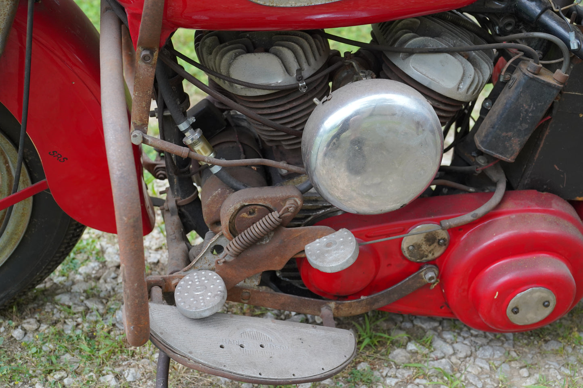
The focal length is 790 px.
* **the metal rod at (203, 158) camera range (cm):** 106
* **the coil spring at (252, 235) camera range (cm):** 110
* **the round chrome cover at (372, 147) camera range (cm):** 102
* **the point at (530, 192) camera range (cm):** 117
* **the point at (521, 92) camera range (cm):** 107
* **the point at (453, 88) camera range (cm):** 108
